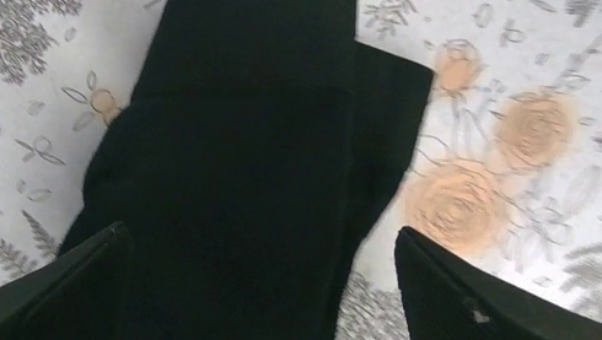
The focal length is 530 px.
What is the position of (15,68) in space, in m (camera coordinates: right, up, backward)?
(-0.114, 0.040, -0.203)

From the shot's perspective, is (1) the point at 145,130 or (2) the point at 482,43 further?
(2) the point at 482,43

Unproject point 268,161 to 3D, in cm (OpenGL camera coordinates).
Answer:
(-1.1, 0.3, -17.2)

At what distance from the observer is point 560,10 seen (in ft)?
0.651

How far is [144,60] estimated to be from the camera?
202 mm

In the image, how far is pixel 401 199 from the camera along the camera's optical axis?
0.212 metres

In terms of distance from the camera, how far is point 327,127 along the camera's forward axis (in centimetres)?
17.5

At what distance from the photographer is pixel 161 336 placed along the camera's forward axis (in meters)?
0.165

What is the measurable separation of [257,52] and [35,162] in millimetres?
105

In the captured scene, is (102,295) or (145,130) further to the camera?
(145,130)

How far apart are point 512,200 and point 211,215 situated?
119 mm

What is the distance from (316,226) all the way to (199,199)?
3.9cm

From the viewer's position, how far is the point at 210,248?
0.552 ft

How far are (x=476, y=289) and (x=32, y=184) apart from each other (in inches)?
7.15

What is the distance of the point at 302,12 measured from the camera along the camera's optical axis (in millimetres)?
183

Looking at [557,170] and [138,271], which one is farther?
[557,170]

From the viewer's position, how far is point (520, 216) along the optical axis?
213mm

